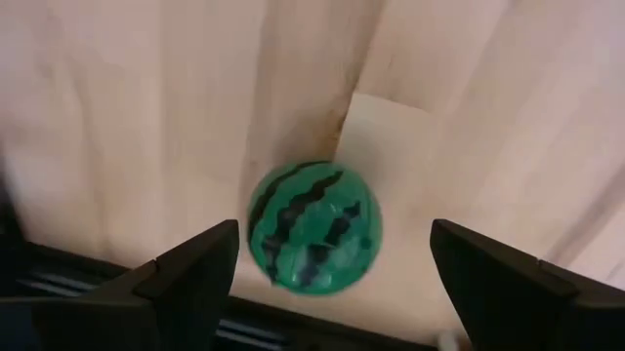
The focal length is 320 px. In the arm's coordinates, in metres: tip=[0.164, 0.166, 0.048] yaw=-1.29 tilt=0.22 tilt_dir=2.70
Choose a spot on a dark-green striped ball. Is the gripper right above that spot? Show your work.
Dark-green striped ball: pixel (312, 229)
Spot straight below the gripper: (341, 215)
Offset right in the picture ≈ -0.011 m
Offset up in the picture ≈ -0.004 m
Picture right, in the arm's axes = (cos(yaw), sin(yaw)) = (cos(-1.29), sin(-1.29)) = (0.277, -0.961)
Picture up, in the arm's axes = (-sin(yaw), cos(yaw)) = (0.961, 0.277)
Move = offset right · picture right + offset up · picture up = -0.011 · (0.277, -0.961) + (-0.004) · (0.961, 0.277) = (-0.007, 0.009) m
New position = tip + move = (0.164, 0.166) + (-0.007, 0.009) = (0.157, 0.175) m
Length of the move = √((-0.007)² + 0.009²) = 0.011 m
Lined up (within 0.02 m)? 0.011 < 0.02, so yes
